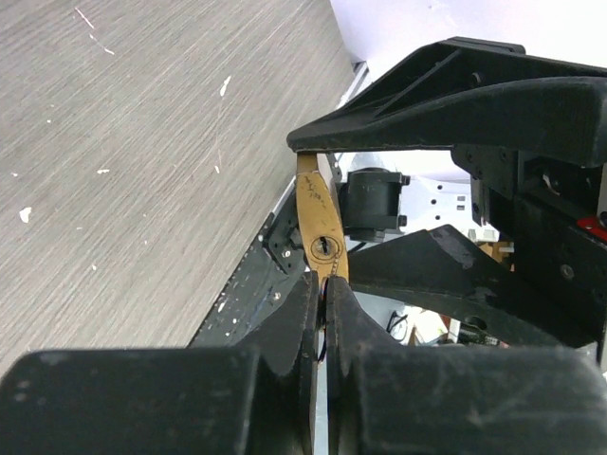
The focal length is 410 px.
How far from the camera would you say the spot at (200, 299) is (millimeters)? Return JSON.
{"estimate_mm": 426}
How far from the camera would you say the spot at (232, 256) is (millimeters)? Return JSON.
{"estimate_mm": 462}
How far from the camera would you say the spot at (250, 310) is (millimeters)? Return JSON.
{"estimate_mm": 490}
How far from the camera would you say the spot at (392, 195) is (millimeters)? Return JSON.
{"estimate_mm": 469}
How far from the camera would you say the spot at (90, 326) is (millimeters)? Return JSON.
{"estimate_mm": 332}
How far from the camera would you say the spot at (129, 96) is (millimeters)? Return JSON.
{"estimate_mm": 352}
